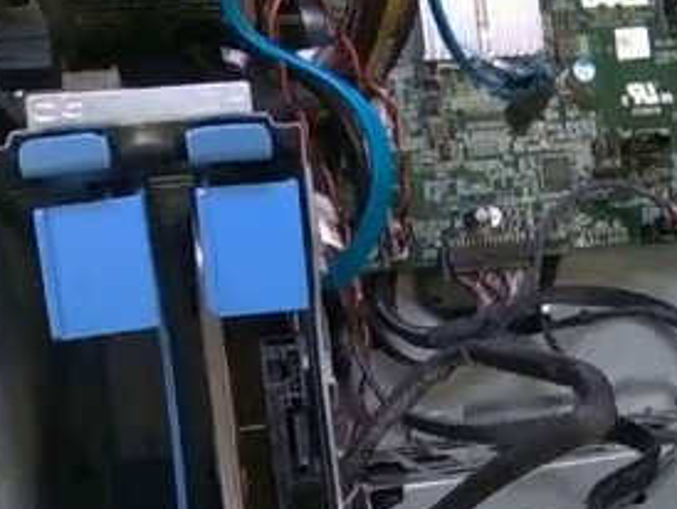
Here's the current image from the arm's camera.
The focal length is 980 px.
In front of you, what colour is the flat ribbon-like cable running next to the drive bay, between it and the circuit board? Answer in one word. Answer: Blue
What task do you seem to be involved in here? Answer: You seem to be working on or inspecting the inside of a computer.
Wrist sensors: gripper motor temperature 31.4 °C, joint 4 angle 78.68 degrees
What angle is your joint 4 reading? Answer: Your joint 4 angle reads 78.68 degrees.
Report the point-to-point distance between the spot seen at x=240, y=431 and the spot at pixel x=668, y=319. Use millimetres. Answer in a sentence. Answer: Between the spot seen at x=240, y=431 and the spot at pixel x=668, y=319, the distance is 219 millimetres.
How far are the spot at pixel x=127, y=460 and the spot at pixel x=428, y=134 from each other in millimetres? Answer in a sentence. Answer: The segment joining the spot at pixel x=127, y=460 and the spot at pixel x=428, y=134 has a length of 152 millimetres.
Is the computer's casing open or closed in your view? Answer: The casing is open, with the parts inside exposed.
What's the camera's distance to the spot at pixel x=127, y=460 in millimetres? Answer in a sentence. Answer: The spot at pixel x=127, y=460 is at a depth of 325 millimetres.
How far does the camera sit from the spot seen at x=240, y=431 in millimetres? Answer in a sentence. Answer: In this image, the depth of the spot seen at x=240, y=431 is roughly 199 millimetres.
